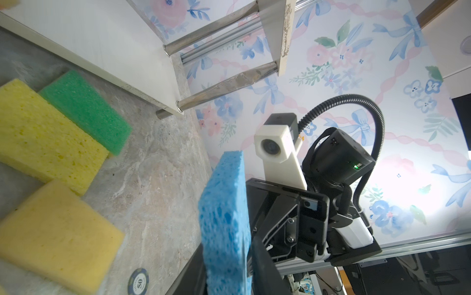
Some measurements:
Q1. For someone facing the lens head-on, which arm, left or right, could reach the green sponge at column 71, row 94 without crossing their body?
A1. right

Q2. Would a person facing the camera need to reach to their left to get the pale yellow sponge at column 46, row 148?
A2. no

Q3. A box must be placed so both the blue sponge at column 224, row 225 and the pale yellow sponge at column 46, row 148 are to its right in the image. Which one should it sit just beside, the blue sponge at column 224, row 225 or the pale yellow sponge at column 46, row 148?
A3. the pale yellow sponge

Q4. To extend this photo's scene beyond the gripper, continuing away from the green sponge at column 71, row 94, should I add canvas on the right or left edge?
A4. right

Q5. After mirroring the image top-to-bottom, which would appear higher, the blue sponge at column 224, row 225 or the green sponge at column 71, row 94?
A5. the blue sponge

